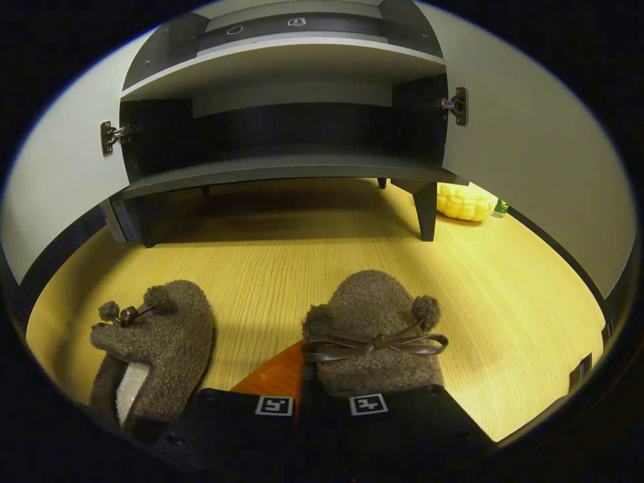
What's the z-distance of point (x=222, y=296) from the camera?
21.6 cm
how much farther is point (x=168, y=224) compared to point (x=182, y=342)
26.0 cm
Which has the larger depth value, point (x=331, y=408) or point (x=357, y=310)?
point (x=357, y=310)
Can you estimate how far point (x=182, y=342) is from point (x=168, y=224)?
36.8 cm
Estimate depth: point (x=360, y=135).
42.4 cm
